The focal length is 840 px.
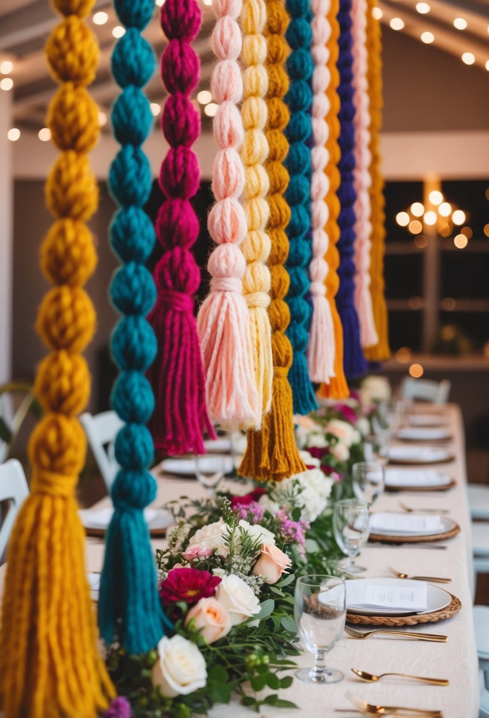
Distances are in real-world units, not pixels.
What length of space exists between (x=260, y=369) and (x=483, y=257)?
21.0 feet

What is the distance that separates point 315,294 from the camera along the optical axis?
1.66m

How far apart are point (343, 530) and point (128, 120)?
95 centimetres

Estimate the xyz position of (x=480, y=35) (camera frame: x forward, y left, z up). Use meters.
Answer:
(6.32, -1.78, 2.44)

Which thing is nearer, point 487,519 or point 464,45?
point 487,519

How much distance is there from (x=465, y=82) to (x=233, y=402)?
6706 mm

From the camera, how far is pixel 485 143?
697cm

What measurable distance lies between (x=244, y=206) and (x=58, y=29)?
0.49 m

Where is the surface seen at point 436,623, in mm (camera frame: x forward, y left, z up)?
(1380, -316, -436)

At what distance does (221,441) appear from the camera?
133 inches

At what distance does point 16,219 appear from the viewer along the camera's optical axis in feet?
26.9

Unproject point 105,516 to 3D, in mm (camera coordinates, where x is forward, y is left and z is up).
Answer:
(2062, 342, -389)

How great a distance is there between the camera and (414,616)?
137 centimetres

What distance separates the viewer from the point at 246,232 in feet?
4.09

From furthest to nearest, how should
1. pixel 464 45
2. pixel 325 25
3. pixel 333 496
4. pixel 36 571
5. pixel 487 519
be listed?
1. pixel 464 45
2. pixel 487 519
3. pixel 333 496
4. pixel 325 25
5. pixel 36 571

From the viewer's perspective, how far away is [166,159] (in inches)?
42.9

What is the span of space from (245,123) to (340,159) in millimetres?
712

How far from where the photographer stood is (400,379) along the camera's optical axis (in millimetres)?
7043

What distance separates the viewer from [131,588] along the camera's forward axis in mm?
953

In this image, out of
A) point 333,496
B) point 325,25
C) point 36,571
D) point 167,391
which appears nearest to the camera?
point 36,571

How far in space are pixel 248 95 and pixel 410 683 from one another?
2.99ft

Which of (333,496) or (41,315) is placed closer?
(41,315)

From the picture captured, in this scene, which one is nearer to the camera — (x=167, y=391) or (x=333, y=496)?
(x=167, y=391)
